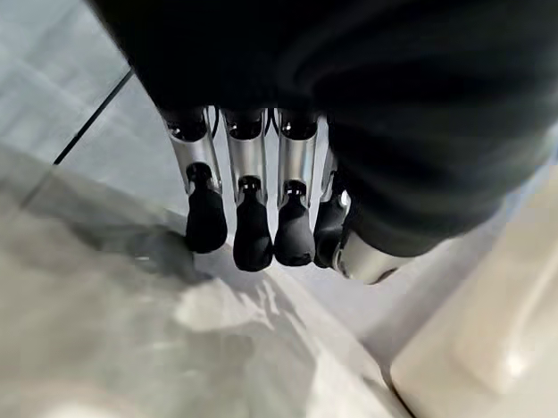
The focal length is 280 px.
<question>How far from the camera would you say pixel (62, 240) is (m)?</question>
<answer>Depth: 0.070 m.</answer>
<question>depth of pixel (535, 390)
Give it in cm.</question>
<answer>It's 15.4 cm away.</answer>
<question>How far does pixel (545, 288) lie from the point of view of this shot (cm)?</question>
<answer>The camera is 16.7 cm from pixel (545, 288).</answer>
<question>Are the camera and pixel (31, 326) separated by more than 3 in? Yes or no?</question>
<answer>no</answer>
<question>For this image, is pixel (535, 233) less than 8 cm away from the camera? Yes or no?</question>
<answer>no</answer>
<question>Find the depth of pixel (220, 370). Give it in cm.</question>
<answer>Pixel (220, 370) sits about 6.0 cm away.</answer>
